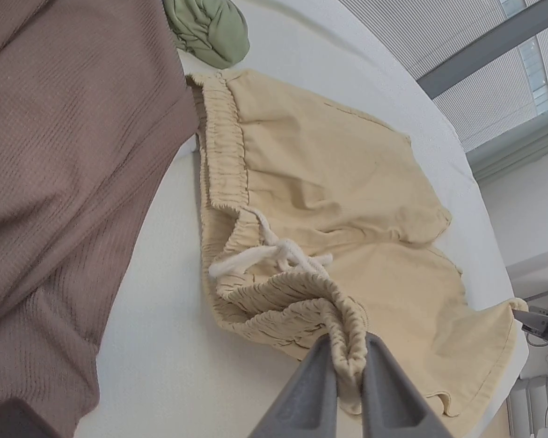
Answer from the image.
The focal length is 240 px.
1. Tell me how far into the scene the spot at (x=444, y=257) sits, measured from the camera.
Around 36.4 cm.
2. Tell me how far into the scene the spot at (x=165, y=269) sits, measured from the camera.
Around 15.6 cm.
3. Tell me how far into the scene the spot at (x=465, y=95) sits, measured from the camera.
Around 106.5 cm.
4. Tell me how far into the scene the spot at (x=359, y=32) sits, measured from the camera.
Around 64.5 cm.
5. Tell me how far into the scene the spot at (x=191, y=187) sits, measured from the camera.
Around 18.6 cm.
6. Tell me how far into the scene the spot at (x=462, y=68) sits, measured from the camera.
Around 92.8 cm.
